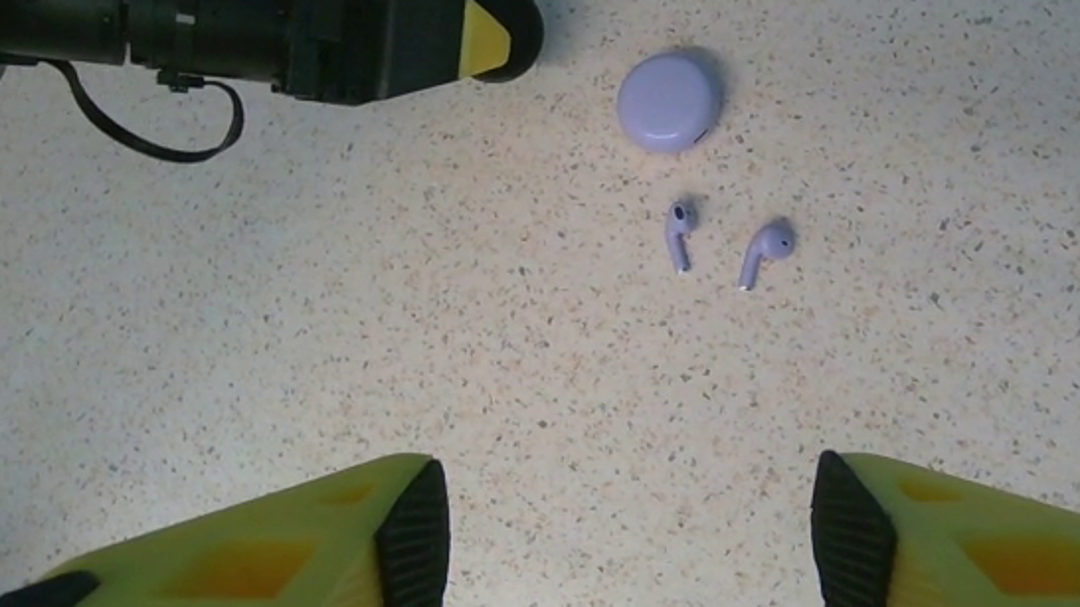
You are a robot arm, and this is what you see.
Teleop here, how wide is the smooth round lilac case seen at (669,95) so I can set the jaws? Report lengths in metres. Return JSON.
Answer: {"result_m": 0.050}
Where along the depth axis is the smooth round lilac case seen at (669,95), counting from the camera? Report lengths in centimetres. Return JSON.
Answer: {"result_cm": 36.4}
